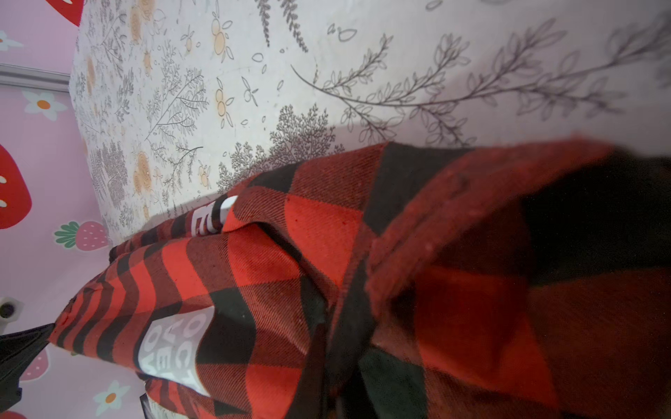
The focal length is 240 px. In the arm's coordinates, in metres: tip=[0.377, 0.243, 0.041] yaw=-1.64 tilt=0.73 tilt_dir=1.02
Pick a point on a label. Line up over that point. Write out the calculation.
Label: pixel (174, 348)
Going straight down, the gripper lands at: (363, 306)
Gap right in the picture ~ -0.102 m
Gap up in the picture ~ -0.039 m
Picture right, in the arm's axes = (cos(yaw), sin(yaw)) = (cos(-1.64), sin(-1.64)) = (-0.069, -0.998)
Picture up, in the arm's axes = (-sin(yaw), cos(yaw)) = (0.998, -0.069)
Move = gap right * picture right + gap up * picture up = -0.102 * (-0.069, -0.998) + (-0.039) * (0.998, -0.069) = (-0.032, 0.104) m
Goal = tip + move = (0.377, 0.243) + (-0.032, 0.104) = (0.345, 0.347) m
Length of the move = sqrt((-0.032)**2 + 0.104**2) = 0.109 m
Lined up already (within 0.02 m)? 0.109 >= 0.02, so no
